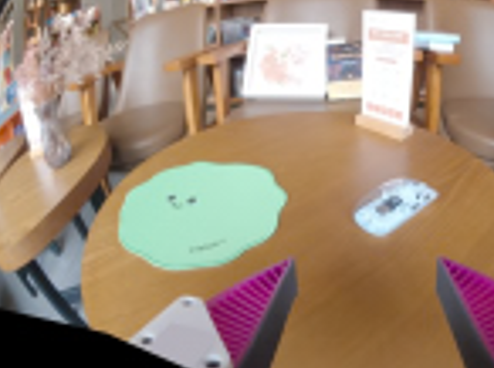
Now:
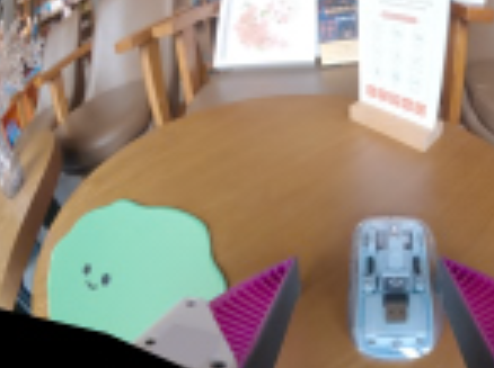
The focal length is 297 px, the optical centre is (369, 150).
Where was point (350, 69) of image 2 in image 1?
[352, 102]
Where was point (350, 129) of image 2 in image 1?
[355, 131]
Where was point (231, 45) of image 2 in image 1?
[257, 79]
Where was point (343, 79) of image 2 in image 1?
[346, 109]
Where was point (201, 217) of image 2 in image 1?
[265, 167]
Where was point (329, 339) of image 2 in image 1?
[347, 213]
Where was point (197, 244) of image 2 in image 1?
[265, 178]
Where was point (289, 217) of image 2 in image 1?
[322, 166]
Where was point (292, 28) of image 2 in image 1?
[306, 69]
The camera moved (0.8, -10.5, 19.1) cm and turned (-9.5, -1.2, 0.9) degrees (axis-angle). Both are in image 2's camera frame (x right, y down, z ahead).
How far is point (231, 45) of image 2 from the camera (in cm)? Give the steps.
Match in image 1: (257, 79)
Lens distortion: too large to triangulate
Estimated depth ≈ 75.0 cm
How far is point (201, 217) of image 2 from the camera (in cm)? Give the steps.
Match in image 1: (265, 167)
Lens distortion: too large to triangulate
Estimated depth ≈ 23.6 cm
